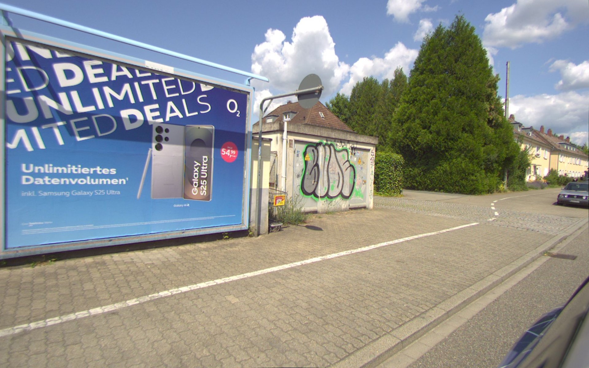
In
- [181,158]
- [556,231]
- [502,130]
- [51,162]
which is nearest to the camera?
[51,162]

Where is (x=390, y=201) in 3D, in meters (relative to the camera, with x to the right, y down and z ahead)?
(5.07, 1.01, 15.42)

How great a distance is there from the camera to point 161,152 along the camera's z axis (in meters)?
5.15

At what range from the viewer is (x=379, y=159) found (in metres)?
20.9

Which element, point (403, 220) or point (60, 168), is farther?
point (403, 220)

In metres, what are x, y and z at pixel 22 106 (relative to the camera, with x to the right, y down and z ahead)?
(-3.49, -0.93, 3.97)

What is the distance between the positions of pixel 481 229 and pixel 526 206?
984 cm

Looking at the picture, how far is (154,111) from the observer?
16.5 feet

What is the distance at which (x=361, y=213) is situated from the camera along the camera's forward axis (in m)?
10.4

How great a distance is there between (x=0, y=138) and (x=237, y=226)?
3764mm

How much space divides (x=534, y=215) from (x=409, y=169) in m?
13.4

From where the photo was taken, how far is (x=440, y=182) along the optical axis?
23700 millimetres

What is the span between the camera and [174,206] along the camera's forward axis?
537cm

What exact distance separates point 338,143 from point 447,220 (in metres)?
4.22

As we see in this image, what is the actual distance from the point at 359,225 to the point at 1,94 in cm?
727

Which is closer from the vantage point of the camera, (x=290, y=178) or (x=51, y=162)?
(x=51, y=162)

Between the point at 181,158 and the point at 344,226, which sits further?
the point at 344,226

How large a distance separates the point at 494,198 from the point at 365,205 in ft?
41.9

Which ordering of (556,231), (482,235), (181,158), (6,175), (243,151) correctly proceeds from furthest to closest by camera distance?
(556,231) → (482,235) → (243,151) → (181,158) → (6,175)

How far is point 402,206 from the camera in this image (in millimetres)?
13332

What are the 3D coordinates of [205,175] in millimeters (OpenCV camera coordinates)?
(-1595, -86, 5698)

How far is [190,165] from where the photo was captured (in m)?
5.48

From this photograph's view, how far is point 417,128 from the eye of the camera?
24.8 meters
